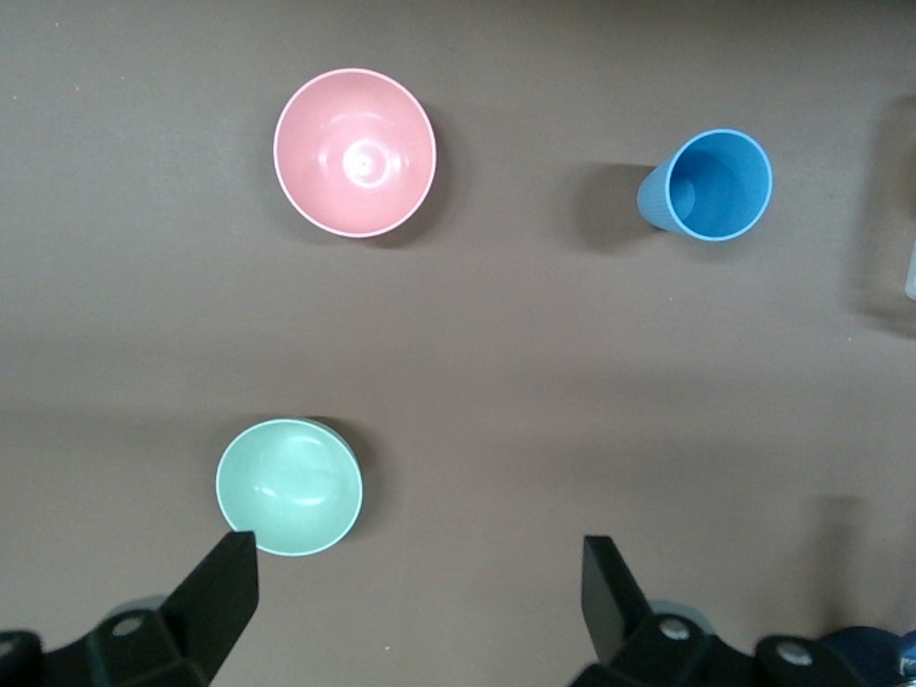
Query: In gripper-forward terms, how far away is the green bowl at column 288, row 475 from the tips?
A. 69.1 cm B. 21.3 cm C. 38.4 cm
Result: C. 38.4 cm
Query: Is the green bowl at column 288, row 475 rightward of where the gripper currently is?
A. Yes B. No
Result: B. No
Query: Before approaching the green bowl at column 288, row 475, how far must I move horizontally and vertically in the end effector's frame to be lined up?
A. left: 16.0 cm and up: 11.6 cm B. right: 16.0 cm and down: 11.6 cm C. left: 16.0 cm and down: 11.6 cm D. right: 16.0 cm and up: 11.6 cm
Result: C. left: 16.0 cm and down: 11.6 cm
